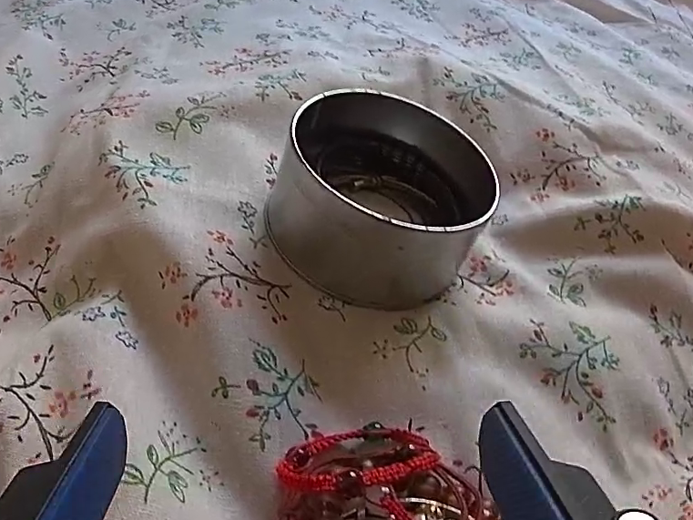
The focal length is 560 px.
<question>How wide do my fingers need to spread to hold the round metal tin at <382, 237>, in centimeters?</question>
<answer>That'd be about 8.7 cm.</answer>
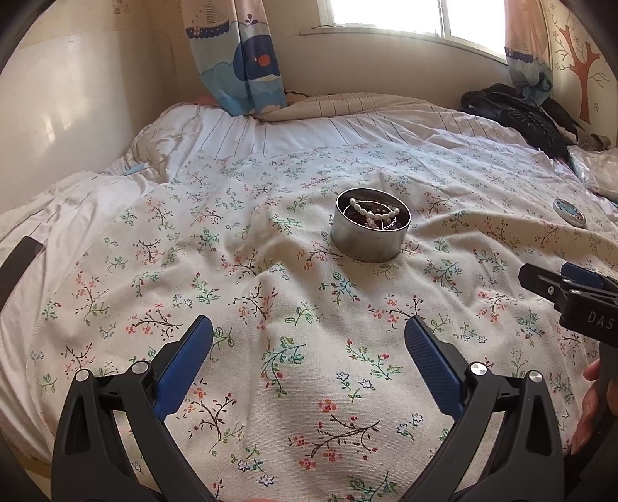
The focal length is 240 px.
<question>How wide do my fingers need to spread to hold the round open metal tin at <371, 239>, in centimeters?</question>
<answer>That'd be about 9.0 cm.</answer>
